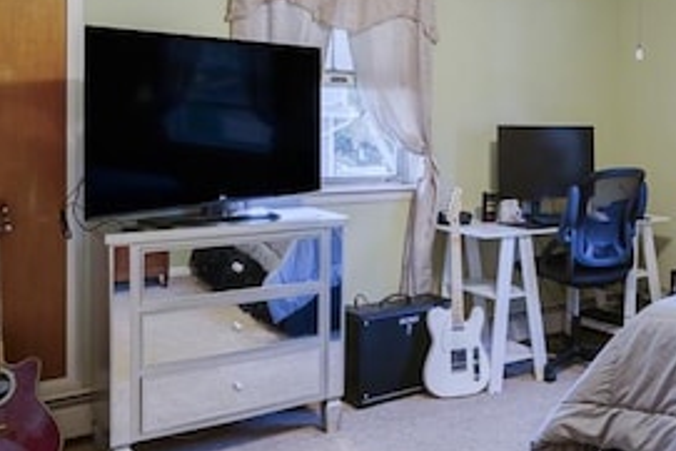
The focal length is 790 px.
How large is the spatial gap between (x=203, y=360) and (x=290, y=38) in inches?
57.8

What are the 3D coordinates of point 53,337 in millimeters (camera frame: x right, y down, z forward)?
(-1040, 408, 3428)

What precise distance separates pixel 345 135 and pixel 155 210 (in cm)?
116

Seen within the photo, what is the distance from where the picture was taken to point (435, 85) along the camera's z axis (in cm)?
412

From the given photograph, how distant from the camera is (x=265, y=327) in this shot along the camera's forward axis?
10.9 feet

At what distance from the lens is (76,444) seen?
3.46 m

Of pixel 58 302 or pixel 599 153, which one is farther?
pixel 599 153

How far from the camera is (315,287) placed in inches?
132

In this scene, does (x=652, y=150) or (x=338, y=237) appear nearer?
(x=338, y=237)

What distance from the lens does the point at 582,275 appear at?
3794mm

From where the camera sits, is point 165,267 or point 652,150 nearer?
point 165,267

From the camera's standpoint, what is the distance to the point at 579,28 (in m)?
4.56

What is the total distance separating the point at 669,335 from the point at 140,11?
2483 mm

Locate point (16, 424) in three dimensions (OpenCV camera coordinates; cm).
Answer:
(-104, 65, 310)

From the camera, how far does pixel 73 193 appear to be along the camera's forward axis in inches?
133

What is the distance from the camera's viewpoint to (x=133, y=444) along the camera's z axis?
10.6ft

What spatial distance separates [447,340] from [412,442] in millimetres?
612

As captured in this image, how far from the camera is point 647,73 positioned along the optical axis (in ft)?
14.9

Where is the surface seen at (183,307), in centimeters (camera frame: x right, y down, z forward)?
(-53, 28, 313)

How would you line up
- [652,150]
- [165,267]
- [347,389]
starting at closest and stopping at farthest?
1. [165,267]
2. [347,389]
3. [652,150]

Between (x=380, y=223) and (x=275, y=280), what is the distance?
0.91m

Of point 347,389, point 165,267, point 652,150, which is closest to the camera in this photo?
point 165,267

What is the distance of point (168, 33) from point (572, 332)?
263 centimetres
